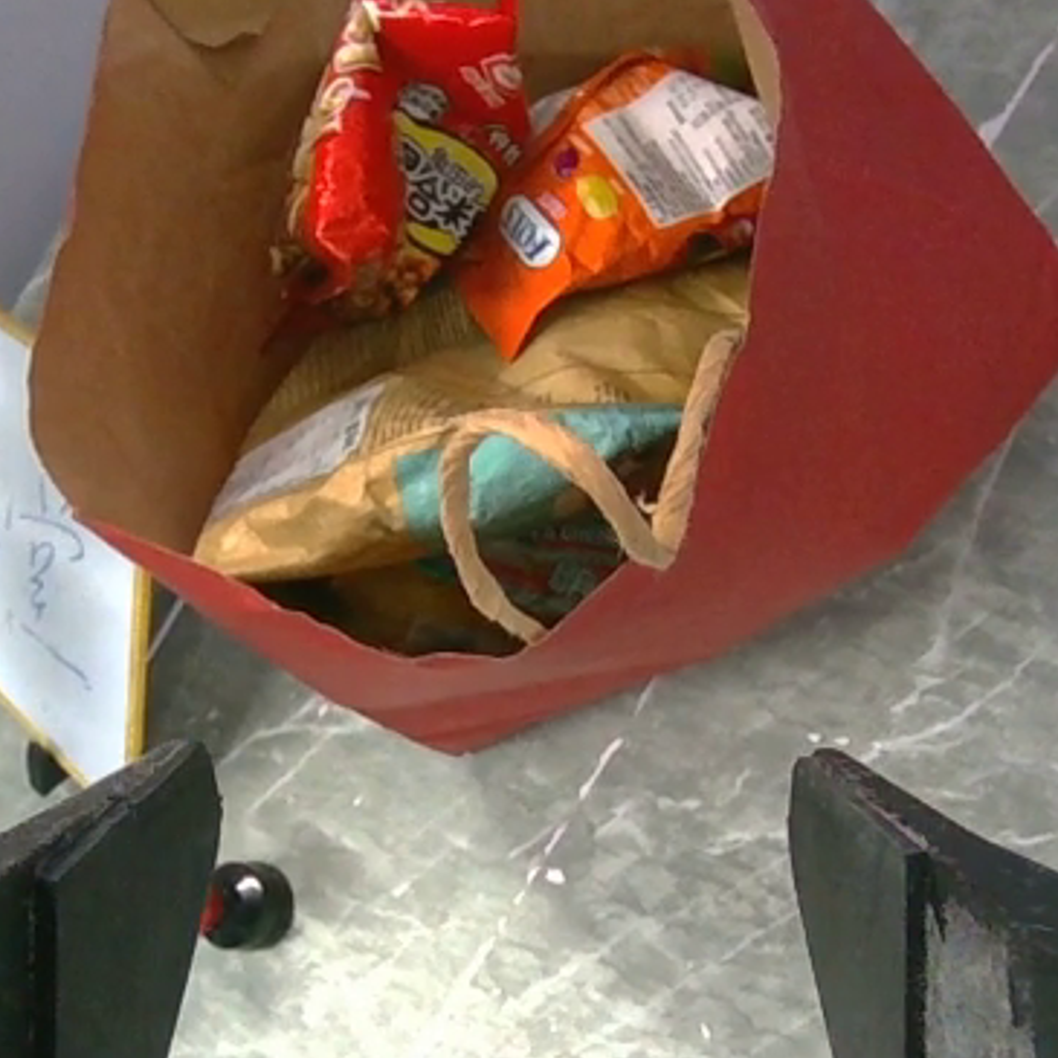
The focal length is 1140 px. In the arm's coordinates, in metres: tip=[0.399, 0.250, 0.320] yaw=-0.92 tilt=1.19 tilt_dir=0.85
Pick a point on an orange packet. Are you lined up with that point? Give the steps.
Orange packet: pixel (644, 178)
Where the gripper would land if it went straight down: (901, 870)
Offset right in the image ≈ -0.044 m
Offset up in the image ≈ 0.213 m
Image right, in the arm's axes = (cos(yaw), sin(yaw)) = (cos(-0.92), sin(-0.92)) = (0.606, -0.796)
Image up, in the arm's axes = (-sin(yaw), cos(yaw)) = (0.796, 0.606)
Move = offset right × image right + offset up × image up = -0.044 × (0.606, -0.796) + 0.213 × (0.796, 0.606) = (0.143, 0.164) m
New position = tip + move = (0.399, 0.250) + (0.143, 0.164) = (0.542, 0.414) m
Length of the move = √(0.143² + 0.164²) = 0.218 m
Lined up (within 0.02 m)? 0.218 ≥ 0.02, so no
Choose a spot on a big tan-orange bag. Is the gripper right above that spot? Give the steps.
Big tan-orange bag: pixel (155, 279)
Where the gripper would land if it went straight down: (901, 870)
Offset right in the image ≈ -0.176 m
Offset up in the image ≈ 0.169 m
Image right, in the arm's axes = (cos(yaw), sin(yaw)) = (cos(-0.92), sin(-0.92)) = (0.606, -0.796)
Image up, in the arm's axes = (-sin(yaw), cos(yaw)) = (0.796, 0.606)
Move = offset right × image right + offset up × image up = -0.176 × (0.606, -0.796) + 0.169 × (0.796, 0.606) = (0.028, 0.243) m
New position = tip + move = (0.399, 0.250) + (0.028, 0.243) = (0.427, 0.493) m
Length of the move = √(0.028² + 0.243²) = 0.245 m
Lined up (within 0.02 m)? 0.245 ≥ 0.02, so no
